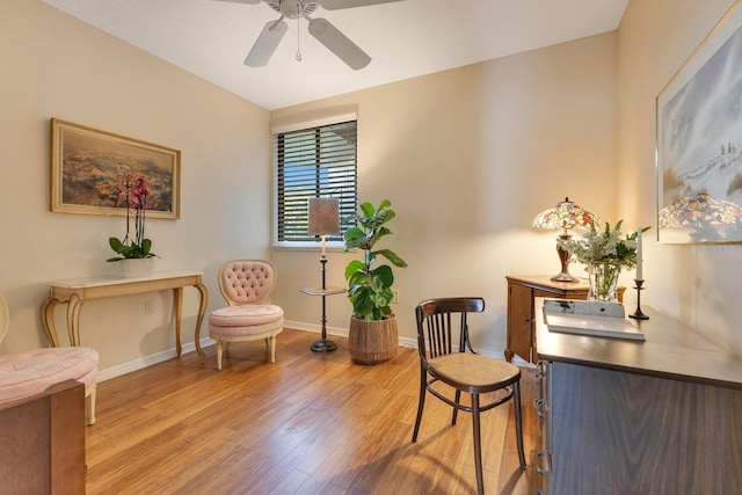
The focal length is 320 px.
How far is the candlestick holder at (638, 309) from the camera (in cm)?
138.6
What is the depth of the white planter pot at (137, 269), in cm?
246.3
